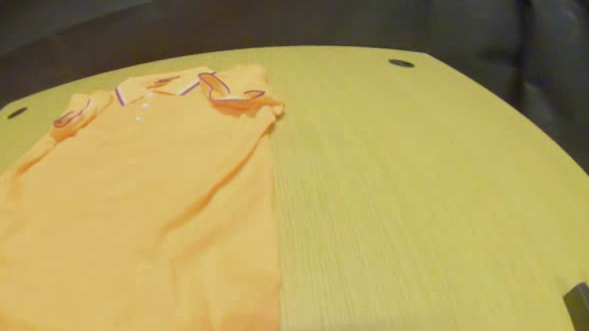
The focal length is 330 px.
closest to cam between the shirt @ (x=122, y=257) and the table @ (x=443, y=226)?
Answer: the shirt
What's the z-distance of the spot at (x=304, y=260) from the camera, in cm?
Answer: approx. 20.7 centimeters
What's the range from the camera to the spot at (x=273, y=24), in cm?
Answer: approx. 70.3 centimeters
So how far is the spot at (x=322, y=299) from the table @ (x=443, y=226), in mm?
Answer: approx. 126 millimeters
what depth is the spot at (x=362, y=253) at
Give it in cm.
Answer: approx. 21.3 centimeters
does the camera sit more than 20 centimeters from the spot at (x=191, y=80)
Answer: yes
